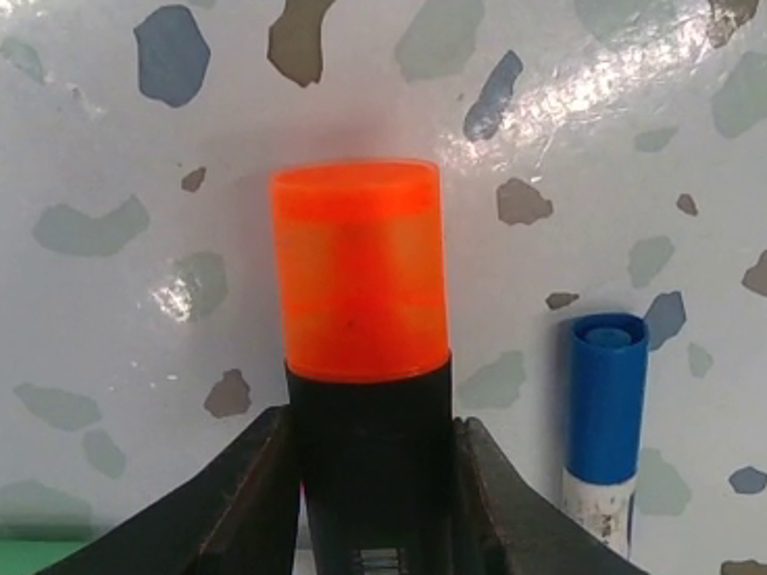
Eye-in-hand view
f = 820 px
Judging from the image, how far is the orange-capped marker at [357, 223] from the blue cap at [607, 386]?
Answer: 62 mm.
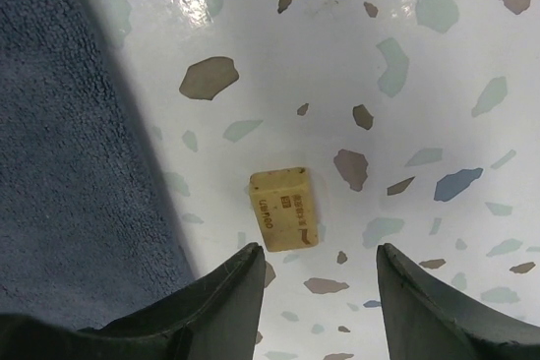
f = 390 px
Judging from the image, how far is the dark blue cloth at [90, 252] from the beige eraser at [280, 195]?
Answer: 83 mm.
